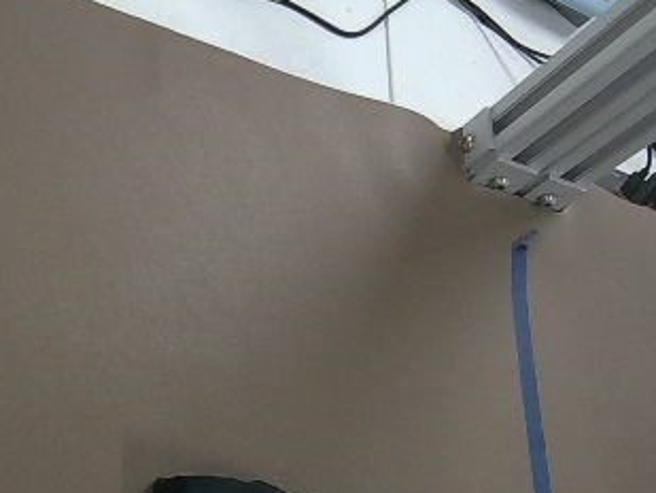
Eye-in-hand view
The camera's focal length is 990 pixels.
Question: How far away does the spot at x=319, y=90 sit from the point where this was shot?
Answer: About 0.481 m.

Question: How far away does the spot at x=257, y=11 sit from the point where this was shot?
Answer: About 0.645 m.

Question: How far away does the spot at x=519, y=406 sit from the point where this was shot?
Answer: About 0.458 m.

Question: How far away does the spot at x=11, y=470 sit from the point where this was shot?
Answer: About 0.321 m.

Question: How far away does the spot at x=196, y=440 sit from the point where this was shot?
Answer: About 0.362 m.

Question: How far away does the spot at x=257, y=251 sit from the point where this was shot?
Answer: About 0.417 m.

